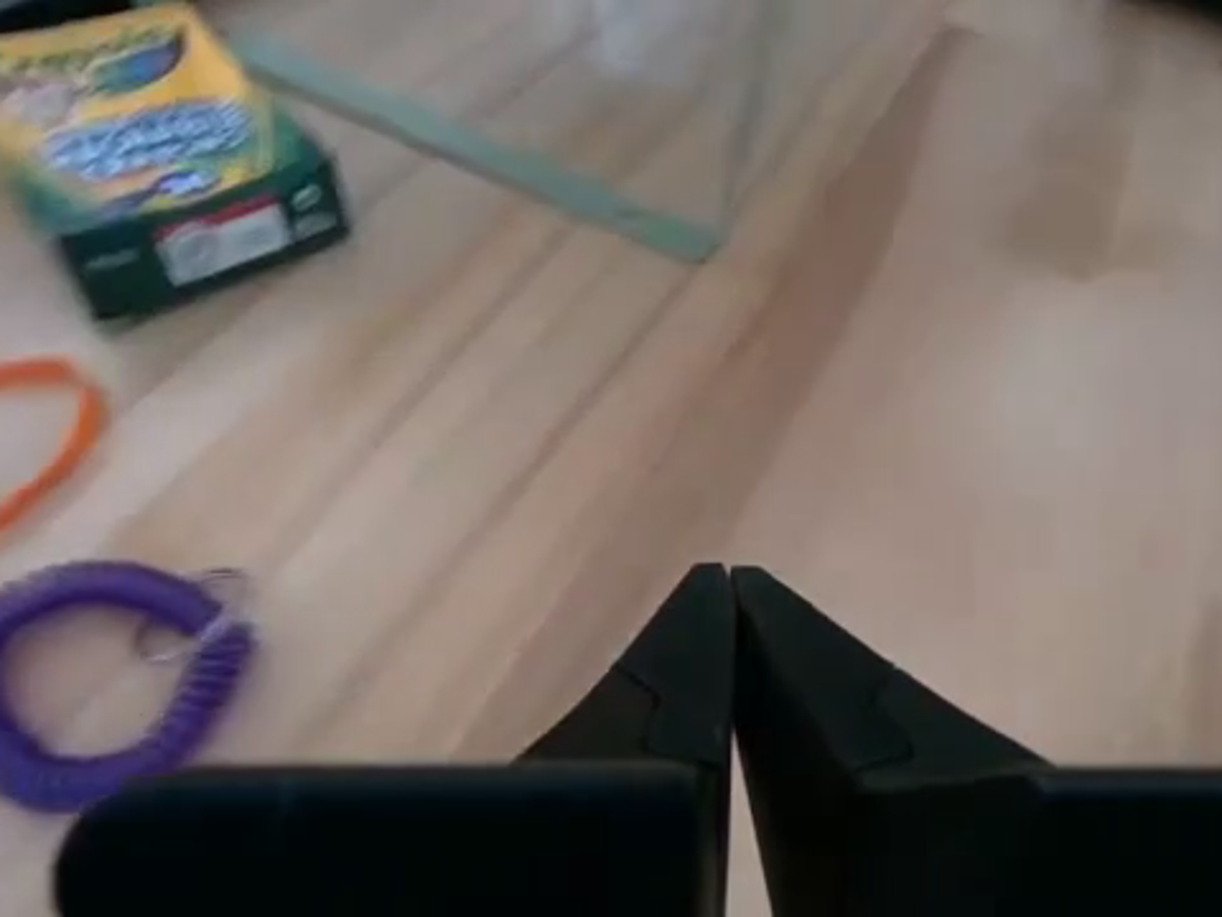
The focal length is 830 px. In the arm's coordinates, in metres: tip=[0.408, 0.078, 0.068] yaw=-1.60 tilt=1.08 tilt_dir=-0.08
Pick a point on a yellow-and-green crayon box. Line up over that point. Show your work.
Yellow-and-green crayon box: pixel (143, 154)
Spot straight below the gripper: (675, 793)
Error right in the image ≈ -0.144 m
Error up in the image ≈ 0.145 m
Image right, in the arm's axes = (cos(yaw), sin(yaw)) = (cos(-1.60), sin(-1.60)) = (-0.029, -1.000)
Image up, in the arm's axes = (-sin(yaw), cos(yaw)) = (1.000, -0.029)
Move = error right × image right + error up × image up = -0.144 × (-0.029, -1.000) + 0.145 × (1.000, -0.029) = (0.149, 0.140) m
Target = tip + move = (0.408, 0.078) + (0.149, 0.140) = (0.557, 0.218) m
Length of the move = √(0.149² + 0.140²) = 0.204 m
Lined up before moving (within 0.02 m)? 0.204 ≥ 0.02, so no
